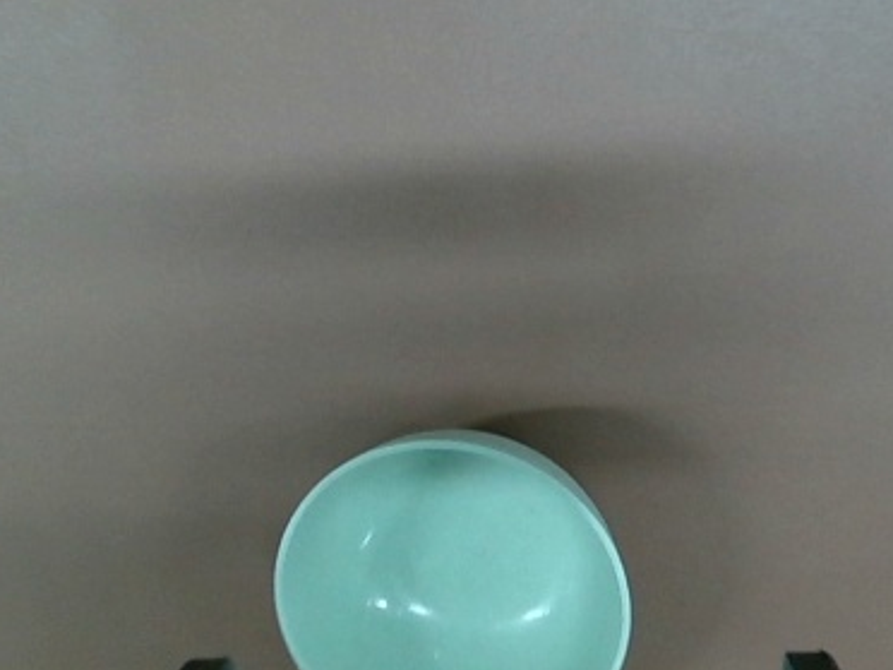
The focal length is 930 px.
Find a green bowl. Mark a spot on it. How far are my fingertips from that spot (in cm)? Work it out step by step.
Where the fingertips would meet: at (513, 666), depth ≈ 16.4 cm
Green bowl: at (454, 606), depth ≈ 39.3 cm
Ahead = object depth − fingertip depth = 39.3 − 16.4 = 22.9 cm
Right of the fingertips ≈ -4.0 cm
Down from the fingertips ≈ 5.8 cm
Distance = √(ahead² + right² + down²) = √(22.9² + (-4.0)² + 5.8²) = 24.0 cm
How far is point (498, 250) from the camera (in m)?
0.360
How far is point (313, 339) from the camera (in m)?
0.377
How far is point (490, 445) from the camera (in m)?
0.335
